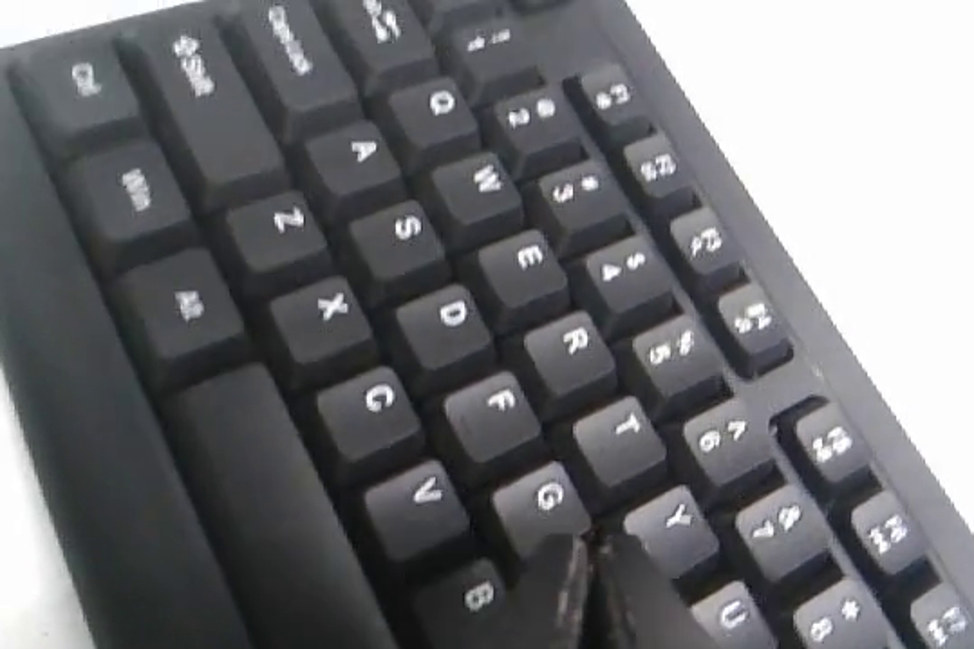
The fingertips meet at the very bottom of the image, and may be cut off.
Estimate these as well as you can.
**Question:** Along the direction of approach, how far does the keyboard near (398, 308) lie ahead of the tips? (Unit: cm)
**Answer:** 5.6

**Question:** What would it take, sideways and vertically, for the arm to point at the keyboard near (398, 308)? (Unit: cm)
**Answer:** left by 3.3, up by 3.2

